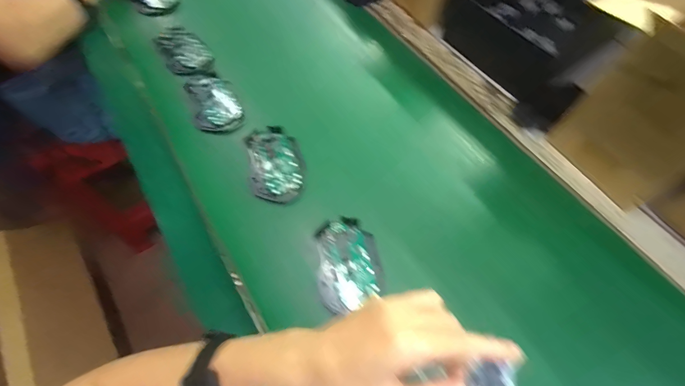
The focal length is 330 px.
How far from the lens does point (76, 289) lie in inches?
51.04

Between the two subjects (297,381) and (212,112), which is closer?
(297,381)

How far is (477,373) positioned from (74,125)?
38.10 inches

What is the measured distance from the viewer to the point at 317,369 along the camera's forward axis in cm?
23.2

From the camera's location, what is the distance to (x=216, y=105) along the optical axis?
0.51 m

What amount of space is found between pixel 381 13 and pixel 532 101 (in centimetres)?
35.7

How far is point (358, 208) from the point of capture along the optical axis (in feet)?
3.60

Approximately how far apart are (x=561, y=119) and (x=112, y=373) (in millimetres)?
561

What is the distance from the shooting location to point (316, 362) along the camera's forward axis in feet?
0.77

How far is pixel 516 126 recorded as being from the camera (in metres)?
0.47

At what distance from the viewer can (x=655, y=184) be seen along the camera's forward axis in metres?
0.38

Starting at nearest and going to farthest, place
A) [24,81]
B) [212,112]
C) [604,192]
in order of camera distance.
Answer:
[604,192]
[212,112]
[24,81]

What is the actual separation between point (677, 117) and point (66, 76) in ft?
3.28

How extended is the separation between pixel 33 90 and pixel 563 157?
1.02 m

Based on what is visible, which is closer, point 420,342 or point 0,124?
point 420,342

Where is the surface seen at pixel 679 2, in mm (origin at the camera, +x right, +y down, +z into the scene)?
(350, -198, 344)

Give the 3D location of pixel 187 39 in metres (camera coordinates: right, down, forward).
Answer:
(-0.275, -0.273, 0.588)

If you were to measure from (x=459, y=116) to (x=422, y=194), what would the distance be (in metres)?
0.26

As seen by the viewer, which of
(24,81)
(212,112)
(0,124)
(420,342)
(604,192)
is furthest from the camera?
(0,124)

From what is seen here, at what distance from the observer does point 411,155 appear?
1.03 metres

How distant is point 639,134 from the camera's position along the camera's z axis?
0.37m

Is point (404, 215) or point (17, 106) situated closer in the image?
point (17, 106)

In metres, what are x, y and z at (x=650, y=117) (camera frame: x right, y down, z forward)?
(0.327, -0.081, 0.352)
